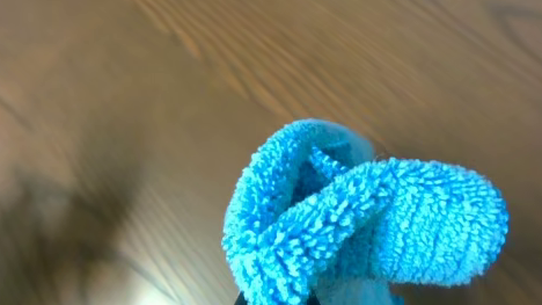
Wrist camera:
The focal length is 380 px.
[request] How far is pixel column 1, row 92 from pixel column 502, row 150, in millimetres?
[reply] about 538 millimetres
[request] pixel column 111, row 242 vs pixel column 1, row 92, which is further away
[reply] pixel column 1, row 92
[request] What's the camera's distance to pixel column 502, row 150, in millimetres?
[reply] about 337 millimetres
